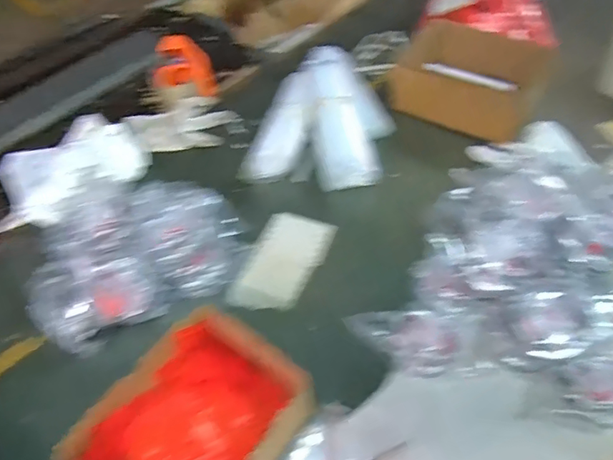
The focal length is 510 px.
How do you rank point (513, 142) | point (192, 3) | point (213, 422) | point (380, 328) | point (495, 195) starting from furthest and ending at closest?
1. point (192, 3)
2. point (513, 142)
3. point (495, 195)
4. point (380, 328)
5. point (213, 422)

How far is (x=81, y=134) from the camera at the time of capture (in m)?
0.79

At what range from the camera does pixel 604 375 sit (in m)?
0.51

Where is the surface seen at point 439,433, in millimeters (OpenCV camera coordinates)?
(141, 216, 539)

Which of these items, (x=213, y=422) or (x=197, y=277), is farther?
(x=197, y=277)

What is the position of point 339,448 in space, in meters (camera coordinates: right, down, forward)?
(0.034, 0.227, 0.524)

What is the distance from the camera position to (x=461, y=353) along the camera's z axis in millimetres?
557

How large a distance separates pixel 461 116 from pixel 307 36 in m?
0.45

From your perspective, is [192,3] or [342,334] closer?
[342,334]

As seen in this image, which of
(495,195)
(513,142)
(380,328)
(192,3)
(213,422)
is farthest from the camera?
(192,3)

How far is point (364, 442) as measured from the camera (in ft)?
1.74

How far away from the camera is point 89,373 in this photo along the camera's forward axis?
635 mm

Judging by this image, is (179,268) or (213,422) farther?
(179,268)

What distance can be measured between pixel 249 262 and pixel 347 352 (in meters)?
0.18

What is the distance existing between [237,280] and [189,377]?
171mm

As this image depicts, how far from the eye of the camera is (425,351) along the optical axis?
56.6 cm

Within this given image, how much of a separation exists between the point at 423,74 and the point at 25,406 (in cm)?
72.4

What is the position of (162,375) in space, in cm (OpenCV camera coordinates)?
(-14.9, 15.0, 51.7)

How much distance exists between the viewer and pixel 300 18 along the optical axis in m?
1.59

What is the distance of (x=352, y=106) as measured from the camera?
784 mm

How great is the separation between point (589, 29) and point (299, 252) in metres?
0.80

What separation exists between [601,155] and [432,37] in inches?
12.98

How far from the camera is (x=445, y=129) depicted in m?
0.82
